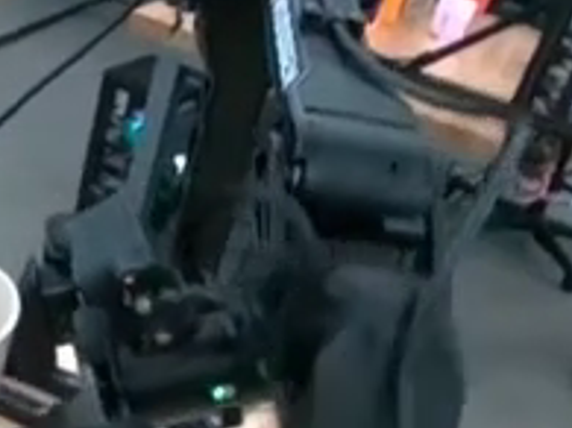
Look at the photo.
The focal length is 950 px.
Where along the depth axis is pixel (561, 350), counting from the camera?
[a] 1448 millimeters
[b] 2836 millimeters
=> b
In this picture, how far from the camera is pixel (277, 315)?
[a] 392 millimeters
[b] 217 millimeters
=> a
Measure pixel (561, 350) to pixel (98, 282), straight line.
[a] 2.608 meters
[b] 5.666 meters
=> a
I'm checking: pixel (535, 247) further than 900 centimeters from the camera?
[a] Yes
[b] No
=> b
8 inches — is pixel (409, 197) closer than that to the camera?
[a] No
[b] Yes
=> a
